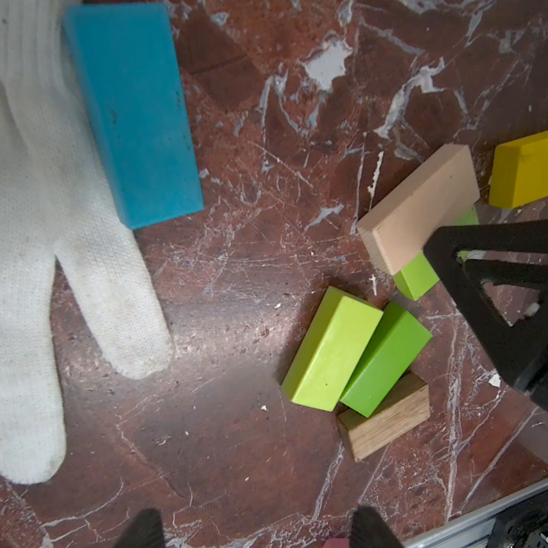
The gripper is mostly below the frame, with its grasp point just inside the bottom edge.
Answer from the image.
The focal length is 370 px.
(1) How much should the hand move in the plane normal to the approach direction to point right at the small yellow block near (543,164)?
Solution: 15.2 cm right, then 6.8 cm up
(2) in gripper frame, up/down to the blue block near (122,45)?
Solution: 10.6 cm up
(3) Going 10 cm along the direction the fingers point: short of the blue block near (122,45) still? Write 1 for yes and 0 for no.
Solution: 0
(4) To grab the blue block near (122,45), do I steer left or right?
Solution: left
